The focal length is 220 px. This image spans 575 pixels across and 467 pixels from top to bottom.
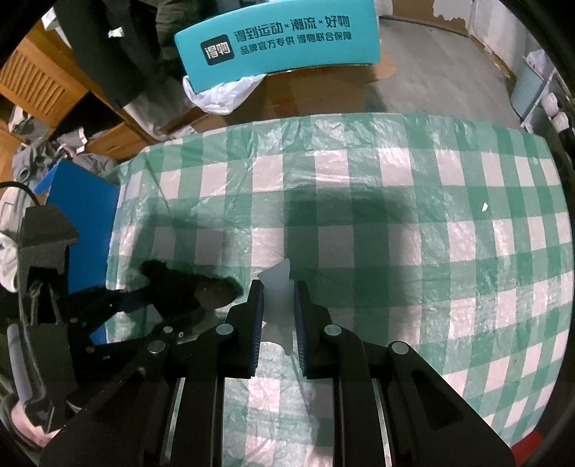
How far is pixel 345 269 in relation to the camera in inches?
6.88

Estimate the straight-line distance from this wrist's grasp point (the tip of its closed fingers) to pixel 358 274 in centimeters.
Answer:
7.7

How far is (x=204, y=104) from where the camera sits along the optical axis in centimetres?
35.4

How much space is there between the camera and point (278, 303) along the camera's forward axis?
118 mm

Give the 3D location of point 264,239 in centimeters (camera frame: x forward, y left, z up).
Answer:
(19.6, 1.2, -0.6)

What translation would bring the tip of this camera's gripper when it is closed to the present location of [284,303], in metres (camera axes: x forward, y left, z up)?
(-0.010, -0.002, -0.003)

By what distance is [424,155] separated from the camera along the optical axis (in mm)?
163

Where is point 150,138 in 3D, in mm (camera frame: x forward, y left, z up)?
(731, 520, 382)

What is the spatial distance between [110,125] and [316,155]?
1098 mm

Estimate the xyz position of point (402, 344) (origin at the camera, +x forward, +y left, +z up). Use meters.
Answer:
(0.065, -0.046, -0.042)

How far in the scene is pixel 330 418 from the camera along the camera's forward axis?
5.53 inches

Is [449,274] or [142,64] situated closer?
[449,274]

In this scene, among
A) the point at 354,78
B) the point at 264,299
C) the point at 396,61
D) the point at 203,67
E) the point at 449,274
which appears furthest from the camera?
the point at 396,61

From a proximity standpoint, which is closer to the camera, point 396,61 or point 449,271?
point 449,271

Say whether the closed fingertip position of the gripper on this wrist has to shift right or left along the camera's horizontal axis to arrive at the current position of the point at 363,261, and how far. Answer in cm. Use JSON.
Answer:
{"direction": "right", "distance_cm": 6.9}

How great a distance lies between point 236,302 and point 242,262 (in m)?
0.04

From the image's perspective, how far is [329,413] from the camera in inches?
5.61

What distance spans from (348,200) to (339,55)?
0.936 feet

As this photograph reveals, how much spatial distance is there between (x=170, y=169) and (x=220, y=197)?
8.0 cm

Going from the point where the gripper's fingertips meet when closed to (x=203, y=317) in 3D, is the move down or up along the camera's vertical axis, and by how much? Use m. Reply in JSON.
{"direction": "down", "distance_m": 0.042}

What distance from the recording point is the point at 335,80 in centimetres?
34.4

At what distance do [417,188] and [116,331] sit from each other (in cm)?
35.8

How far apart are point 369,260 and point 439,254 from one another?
0.07 metres

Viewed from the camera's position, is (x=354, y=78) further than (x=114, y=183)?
Yes

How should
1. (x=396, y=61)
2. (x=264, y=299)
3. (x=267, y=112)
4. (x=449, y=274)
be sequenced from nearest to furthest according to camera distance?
(x=264, y=299), (x=449, y=274), (x=267, y=112), (x=396, y=61)

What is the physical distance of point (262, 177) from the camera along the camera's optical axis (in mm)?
204

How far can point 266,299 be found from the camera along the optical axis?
0.387ft
